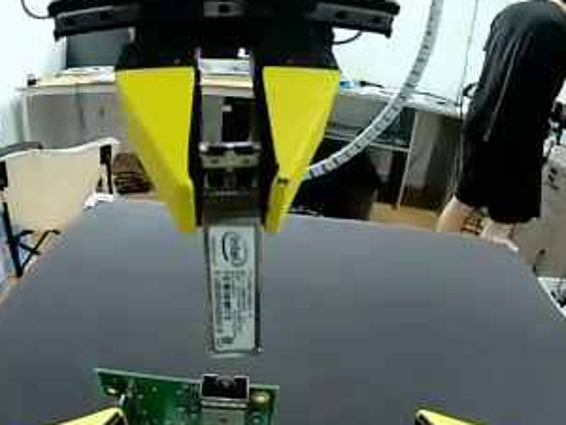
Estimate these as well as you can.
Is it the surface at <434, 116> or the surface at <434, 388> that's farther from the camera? the surface at <434, 116>
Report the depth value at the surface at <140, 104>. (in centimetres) 12.2 centimeters
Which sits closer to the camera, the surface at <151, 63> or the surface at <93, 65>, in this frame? the surface at <151, 63>
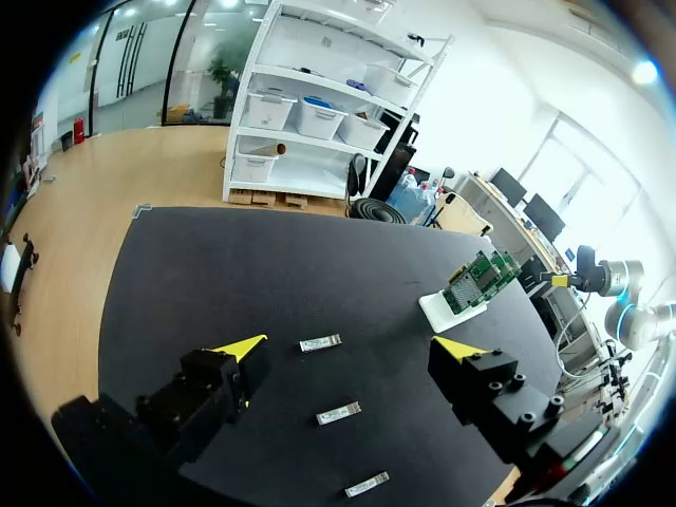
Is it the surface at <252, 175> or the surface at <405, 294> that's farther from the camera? the surface at <252, 175>
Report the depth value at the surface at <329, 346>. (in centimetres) 27.9 centimeters
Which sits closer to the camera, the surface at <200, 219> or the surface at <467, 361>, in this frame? the surface at <467, 361>
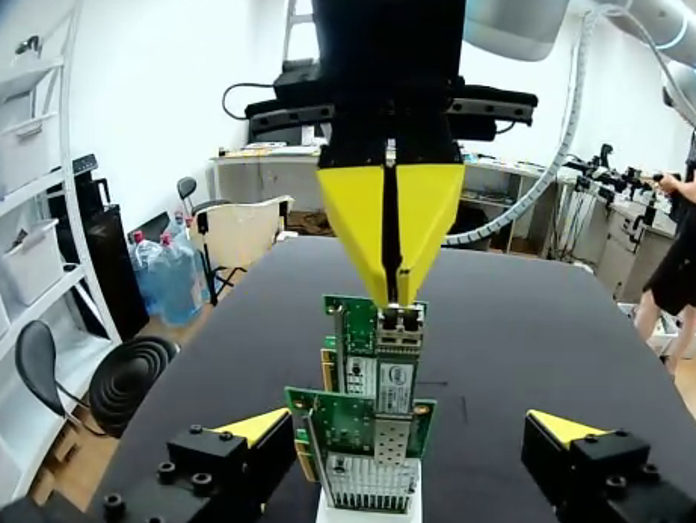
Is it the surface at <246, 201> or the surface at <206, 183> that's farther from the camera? the surface at <246, 201>
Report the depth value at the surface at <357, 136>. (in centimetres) 12.7 centimeters
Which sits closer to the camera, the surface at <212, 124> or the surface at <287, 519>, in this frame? the surface at <287, 519>
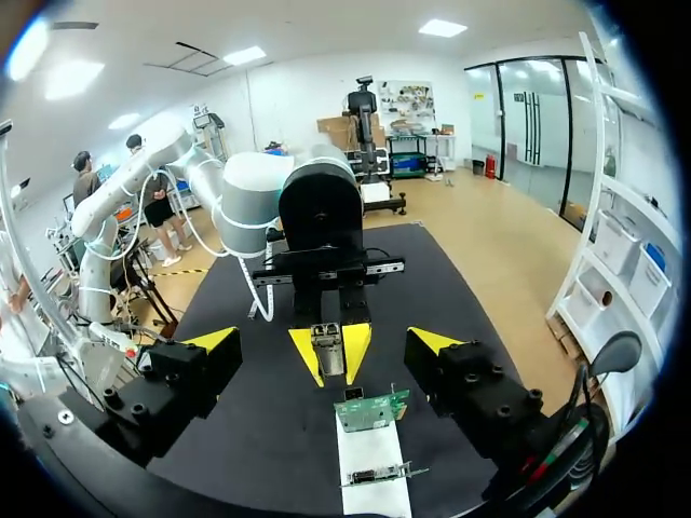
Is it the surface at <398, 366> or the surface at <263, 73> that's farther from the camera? the surface at <263, 73>
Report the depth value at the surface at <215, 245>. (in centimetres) 254.2 centimeters
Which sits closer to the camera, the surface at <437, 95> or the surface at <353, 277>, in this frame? the surface at <353, 277>
